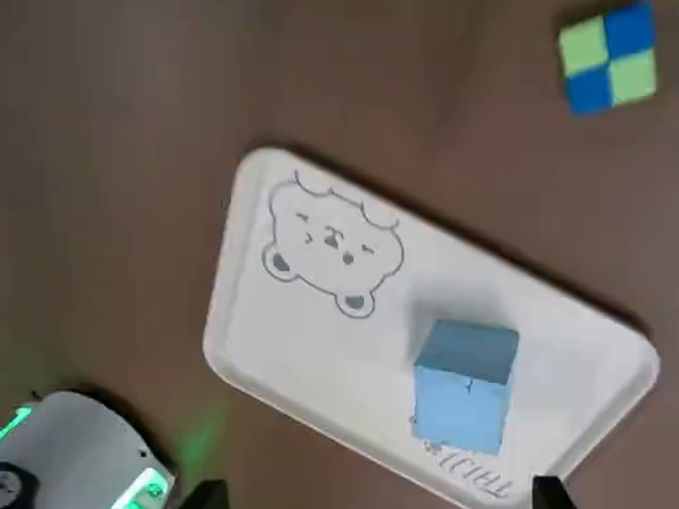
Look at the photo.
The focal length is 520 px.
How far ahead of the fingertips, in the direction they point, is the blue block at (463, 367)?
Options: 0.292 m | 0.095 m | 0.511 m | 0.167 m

0.167 m

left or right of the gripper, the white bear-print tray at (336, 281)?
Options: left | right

left

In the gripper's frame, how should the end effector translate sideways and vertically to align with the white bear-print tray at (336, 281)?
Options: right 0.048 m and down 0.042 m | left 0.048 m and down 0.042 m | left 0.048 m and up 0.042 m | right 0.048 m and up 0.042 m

left 0.048 m and up 0.042 m

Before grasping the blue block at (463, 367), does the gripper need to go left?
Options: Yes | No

No

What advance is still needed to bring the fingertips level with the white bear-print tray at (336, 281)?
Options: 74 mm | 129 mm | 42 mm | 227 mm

227 mm

